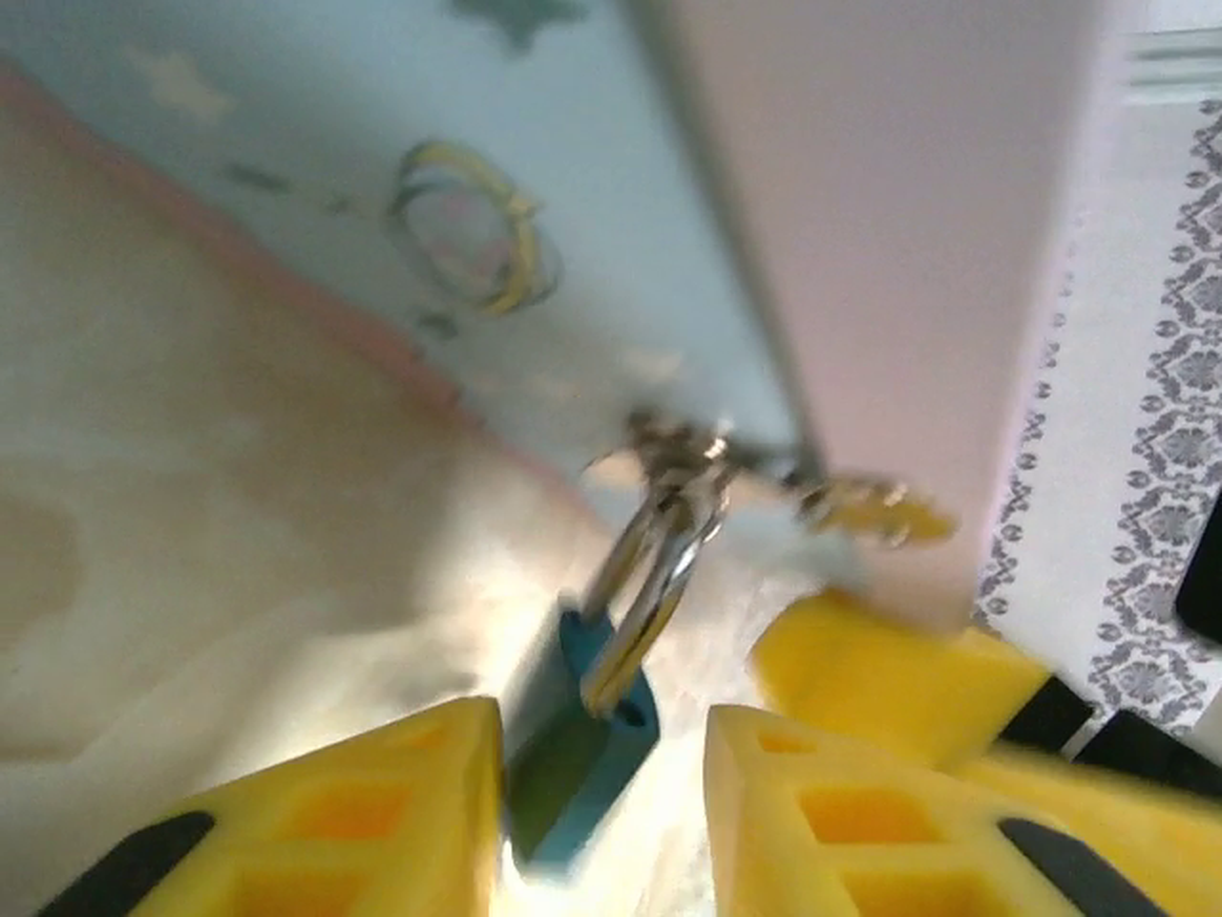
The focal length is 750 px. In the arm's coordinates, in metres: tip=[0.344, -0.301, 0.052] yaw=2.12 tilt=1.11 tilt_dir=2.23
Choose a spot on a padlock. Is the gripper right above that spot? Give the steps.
Padlock: pixel (573, 736)
Going straight down, the gripper lands at: (604, 739)
Gap right in the image: about -0.005 m
Gap up in the image: about 0.004 m
Image right, in the arm's axes = (cos(yaw), sin(yaw)) = (cos(2.12), sin(2.12)) = (-0.522, 0.853)
Image up, in the arm's axes = (-sin(yaw), cos(yaw)) = (-0.853, -0.522)
Move = gap right * image right + gap up * image up = -0.005 * (-0.522, 0.853) + 0.004 * (-0.853, -0.522) = (-0.001, -0.006) m
Goal = tip + move = (0.344, -0.301) + (-0.001, -0.006) = (0.343, -0.307) m
Distance to move = sqrt((-0.001)^2 + (-0.006)^2) = 0.006 m
Lined up (within 0.02 m)? 0.006 < 0.02, so yes
